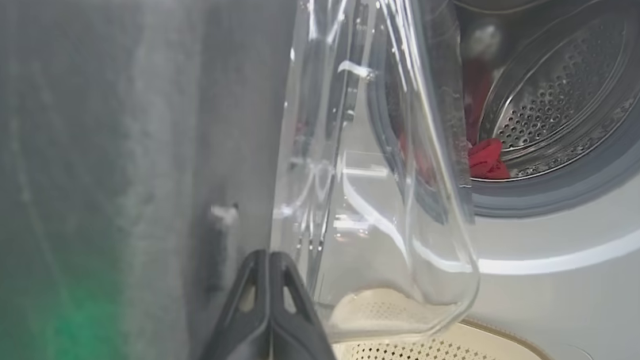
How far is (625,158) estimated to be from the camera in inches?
18.19

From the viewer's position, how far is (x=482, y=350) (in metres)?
0.555

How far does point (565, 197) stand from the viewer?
495mm

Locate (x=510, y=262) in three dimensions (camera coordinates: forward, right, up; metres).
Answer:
(0.539, 0.251, -0.111)

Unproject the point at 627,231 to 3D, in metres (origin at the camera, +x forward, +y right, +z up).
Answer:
(0.489, 0.359, -0.061)

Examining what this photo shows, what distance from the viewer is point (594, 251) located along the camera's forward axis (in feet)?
1.660

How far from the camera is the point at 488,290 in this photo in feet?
1.847

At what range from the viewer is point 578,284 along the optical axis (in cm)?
52.7

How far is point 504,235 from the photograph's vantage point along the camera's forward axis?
20.99 inches

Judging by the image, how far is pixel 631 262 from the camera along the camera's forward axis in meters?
0.497

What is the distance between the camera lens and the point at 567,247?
20.24 inches
